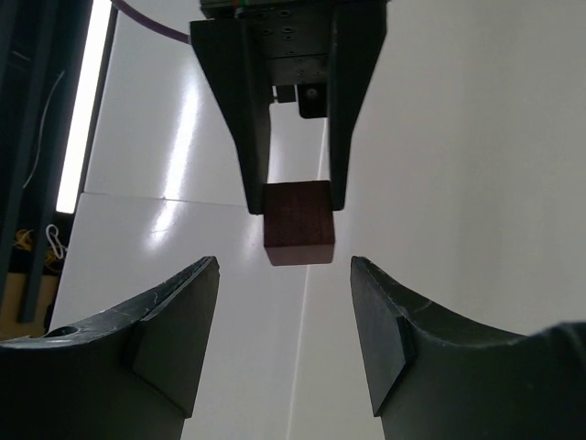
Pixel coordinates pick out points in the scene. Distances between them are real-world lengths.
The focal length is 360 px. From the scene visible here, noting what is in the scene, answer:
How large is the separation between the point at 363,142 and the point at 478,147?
0.20 m

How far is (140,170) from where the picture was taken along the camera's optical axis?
2.823 ft

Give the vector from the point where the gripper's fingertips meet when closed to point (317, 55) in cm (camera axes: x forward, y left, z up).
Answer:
(4.2, -1.8, 10.7)

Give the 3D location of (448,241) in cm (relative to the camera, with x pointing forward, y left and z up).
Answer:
(59.5, -25.4, -2.7)

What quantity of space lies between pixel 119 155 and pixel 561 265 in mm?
942

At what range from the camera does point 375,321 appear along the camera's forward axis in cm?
10.1

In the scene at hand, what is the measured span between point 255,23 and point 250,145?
0.183ft

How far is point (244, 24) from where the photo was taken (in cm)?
14.6

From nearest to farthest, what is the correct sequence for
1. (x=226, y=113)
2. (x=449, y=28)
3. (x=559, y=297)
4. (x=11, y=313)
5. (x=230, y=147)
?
(x=226, y=113)
(x=559, y=297)
(x=449, y=28)
(x=230, y=147)
(x=11, y=313)

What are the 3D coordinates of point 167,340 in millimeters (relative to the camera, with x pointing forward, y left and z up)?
(93, 34, -30)

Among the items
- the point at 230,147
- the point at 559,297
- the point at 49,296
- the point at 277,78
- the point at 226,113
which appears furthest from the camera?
the point at 49,296

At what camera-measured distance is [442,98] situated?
0.62m

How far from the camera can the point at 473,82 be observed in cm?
61.0

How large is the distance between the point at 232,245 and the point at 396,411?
68.9cm

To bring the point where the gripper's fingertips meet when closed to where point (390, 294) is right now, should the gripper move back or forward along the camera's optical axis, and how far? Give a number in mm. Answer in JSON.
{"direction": "back", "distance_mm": 51}

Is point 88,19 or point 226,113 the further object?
point 88,19

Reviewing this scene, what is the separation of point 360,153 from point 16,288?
1491 millimetres

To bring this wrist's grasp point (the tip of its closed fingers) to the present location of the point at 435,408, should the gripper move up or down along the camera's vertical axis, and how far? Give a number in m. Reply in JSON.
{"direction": "down", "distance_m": 0.017}

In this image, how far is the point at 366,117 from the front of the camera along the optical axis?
0.67 m

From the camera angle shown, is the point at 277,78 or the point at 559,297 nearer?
the point at 277,78

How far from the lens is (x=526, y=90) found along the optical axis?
0.58 metres

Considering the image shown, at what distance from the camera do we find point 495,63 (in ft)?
1.97

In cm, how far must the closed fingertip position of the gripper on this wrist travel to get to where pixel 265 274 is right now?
58.1

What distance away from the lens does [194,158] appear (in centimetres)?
81.4

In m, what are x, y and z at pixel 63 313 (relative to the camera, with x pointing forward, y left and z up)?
(0.881, 0.576, -0.218)

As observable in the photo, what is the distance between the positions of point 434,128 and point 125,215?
0.71m

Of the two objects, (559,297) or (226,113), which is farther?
(559,297)
